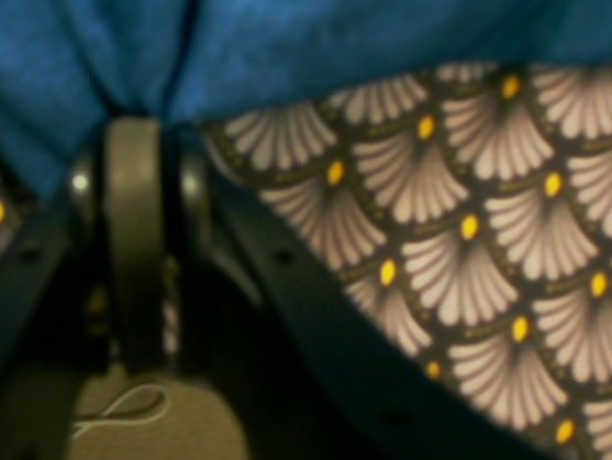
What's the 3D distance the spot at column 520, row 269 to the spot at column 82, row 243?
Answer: 12.2 cm
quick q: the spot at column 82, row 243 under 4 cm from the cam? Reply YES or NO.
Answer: NO
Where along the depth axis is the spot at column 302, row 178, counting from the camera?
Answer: 15.7 cm
